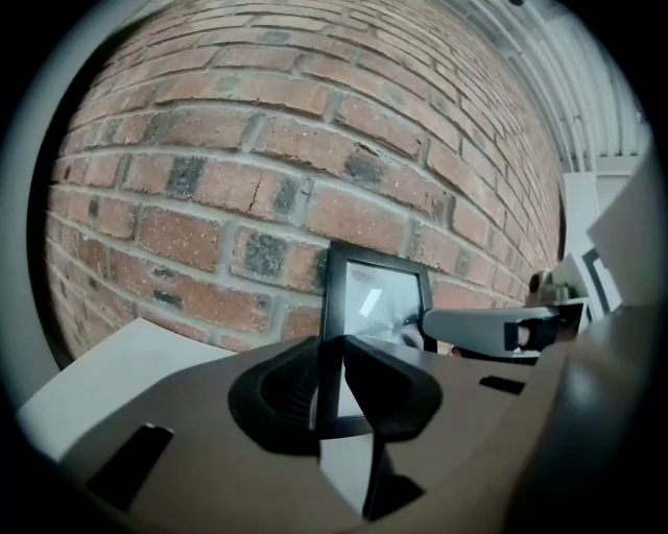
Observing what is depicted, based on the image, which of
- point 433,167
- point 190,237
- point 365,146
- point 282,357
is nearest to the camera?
point 282,357

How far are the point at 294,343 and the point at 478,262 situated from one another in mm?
290

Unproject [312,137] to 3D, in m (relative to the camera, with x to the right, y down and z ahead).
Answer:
(-0.019, -0.121, 0.125)

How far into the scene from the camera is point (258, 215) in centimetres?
12.9

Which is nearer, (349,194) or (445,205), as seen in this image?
(349,194)

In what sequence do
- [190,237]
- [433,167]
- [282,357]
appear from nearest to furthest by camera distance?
[282,357] → [190,237] → [433,167]

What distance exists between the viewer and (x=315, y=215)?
0.140 metres

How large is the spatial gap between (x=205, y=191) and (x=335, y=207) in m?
0.124

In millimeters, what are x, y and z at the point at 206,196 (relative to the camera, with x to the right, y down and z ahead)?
(-115, -62, 115)

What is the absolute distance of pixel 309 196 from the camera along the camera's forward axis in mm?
136

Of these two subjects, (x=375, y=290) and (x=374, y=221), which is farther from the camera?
(x=374, y=221)

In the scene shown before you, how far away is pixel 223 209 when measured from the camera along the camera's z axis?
0.396 ft

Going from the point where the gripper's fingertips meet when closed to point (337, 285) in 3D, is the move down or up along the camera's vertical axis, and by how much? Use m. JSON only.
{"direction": "up", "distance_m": 0.037}

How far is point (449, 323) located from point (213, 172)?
0.238 metres

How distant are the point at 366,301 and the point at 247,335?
12.5 cm

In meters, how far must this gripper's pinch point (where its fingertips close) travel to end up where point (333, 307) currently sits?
0.023

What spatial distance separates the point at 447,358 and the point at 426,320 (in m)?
0.072

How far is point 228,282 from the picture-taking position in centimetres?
13.2

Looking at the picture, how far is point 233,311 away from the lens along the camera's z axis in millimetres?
137

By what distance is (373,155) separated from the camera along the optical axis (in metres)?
0.141

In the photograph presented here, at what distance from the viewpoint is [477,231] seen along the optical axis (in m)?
0.192

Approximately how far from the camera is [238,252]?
130 millimetres

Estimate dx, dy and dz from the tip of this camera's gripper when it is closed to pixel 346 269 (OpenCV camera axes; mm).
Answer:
(3, -49, 19)

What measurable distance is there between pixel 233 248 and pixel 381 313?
14.3 cm

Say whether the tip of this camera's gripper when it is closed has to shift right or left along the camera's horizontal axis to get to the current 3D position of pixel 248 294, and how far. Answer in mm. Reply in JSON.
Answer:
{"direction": "left", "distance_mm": 87}

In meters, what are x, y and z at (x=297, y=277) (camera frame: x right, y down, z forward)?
(-0.033, 0.013, 0.146)

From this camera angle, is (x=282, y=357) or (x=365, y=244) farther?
(x=365, y=244)
